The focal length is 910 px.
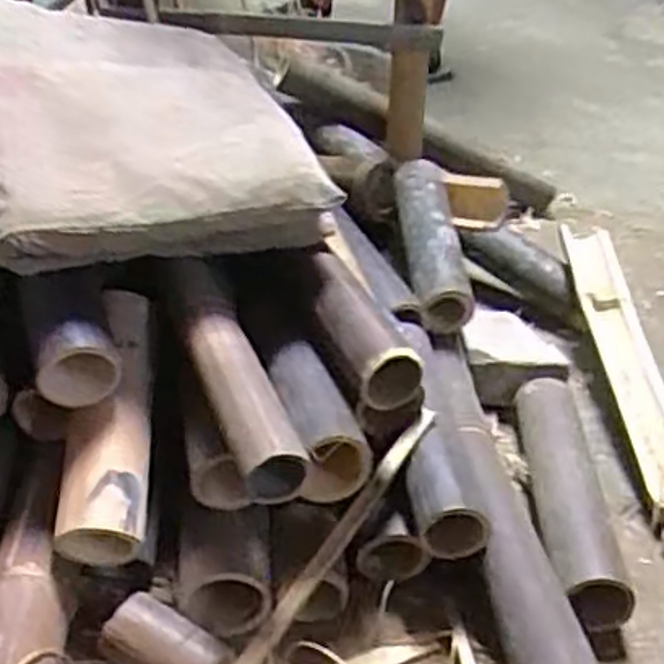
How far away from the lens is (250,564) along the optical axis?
0.718 m

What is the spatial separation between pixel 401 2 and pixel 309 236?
0.815 metres

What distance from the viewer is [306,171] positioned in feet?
2.581

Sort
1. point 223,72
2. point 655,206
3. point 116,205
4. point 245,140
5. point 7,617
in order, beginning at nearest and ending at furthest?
point 7,617
point 116,205
point 245,140
point 223,72
point 655,206

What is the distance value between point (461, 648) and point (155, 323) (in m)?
0.398

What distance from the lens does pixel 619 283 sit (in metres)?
1.128

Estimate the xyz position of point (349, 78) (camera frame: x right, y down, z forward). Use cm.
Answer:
(2.6, -38.0, 139.5)

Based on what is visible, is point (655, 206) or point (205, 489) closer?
point (205, 489)

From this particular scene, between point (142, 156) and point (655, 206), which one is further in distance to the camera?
point (655, 206)

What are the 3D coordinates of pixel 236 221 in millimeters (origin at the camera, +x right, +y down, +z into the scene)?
(-80, -92, 760)

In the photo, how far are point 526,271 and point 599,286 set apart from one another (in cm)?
10.5

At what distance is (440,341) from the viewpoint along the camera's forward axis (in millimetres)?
1026

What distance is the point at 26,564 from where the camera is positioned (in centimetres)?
69.7

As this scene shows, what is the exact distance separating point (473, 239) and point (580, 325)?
0.174 m

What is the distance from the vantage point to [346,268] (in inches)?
33.30

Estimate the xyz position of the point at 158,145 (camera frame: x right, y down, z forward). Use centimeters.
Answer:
(-15.4, -16.6, 81.3)

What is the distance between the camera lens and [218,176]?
773mm

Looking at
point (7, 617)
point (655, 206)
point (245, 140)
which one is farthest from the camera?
point (655, 206)

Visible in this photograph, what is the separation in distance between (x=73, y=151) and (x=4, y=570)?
1.113 ft

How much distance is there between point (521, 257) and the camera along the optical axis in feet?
3.917

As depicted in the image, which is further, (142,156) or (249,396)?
(142,156)

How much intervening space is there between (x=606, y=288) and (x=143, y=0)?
28.52 inches

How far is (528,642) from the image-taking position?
696mm
